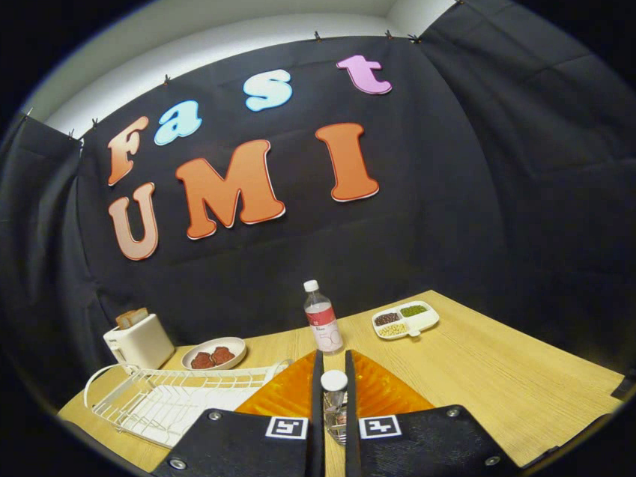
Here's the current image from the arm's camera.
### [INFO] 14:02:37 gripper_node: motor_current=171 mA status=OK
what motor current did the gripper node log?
171 mA

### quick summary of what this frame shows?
A gripper reaches over a light wooden table with a toaster, a dish rack, bottles and food dishes, in front of a black curtain with colorful letters.

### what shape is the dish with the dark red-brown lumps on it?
Round

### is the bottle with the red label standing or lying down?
Standing upright

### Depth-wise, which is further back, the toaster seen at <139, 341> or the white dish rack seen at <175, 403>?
the toaster

